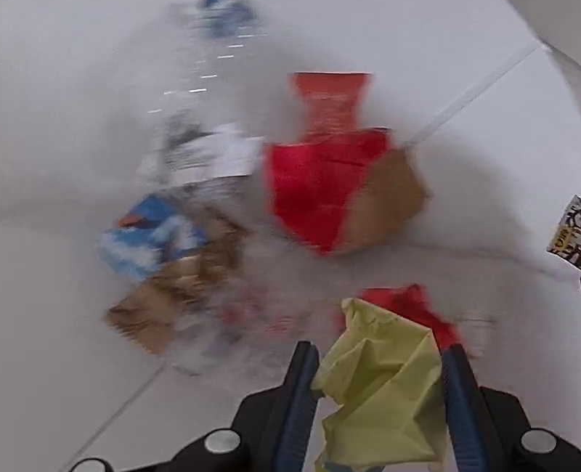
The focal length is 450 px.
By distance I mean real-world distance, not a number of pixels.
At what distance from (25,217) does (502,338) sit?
34.6 cm

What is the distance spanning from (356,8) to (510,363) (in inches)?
14.62

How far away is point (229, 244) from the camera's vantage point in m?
0.24

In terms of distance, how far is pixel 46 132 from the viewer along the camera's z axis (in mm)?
338

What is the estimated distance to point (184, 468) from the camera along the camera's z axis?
0.07m

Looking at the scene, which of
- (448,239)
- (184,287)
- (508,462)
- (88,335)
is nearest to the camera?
(508,462)

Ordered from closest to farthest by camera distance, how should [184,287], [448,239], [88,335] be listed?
[184,287]
[88,335]
[448,239]

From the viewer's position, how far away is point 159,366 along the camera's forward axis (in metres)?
0.25

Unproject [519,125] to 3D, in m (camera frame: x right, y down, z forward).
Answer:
(0.195, -0.099, 0.344)

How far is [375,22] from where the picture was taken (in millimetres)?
410

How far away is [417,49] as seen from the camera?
390mm

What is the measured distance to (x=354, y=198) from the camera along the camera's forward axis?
0.799 ft

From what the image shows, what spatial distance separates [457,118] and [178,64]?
0.25 meters

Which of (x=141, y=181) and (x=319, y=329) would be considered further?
(x=141, y=181)

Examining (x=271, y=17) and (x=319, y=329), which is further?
(x=271, y=17)

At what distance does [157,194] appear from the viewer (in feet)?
0.90

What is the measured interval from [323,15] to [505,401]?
0.42 meters

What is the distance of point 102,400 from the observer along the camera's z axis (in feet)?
0.77

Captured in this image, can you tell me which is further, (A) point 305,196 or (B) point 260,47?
(B) point 260,47

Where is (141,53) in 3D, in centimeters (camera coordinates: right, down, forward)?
(-14.6, -17.0, 38.5)

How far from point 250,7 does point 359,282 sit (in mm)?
307

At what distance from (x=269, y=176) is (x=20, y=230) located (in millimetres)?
194

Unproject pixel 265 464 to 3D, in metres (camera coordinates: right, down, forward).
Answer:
(-0.006, 0.041, 0.074)
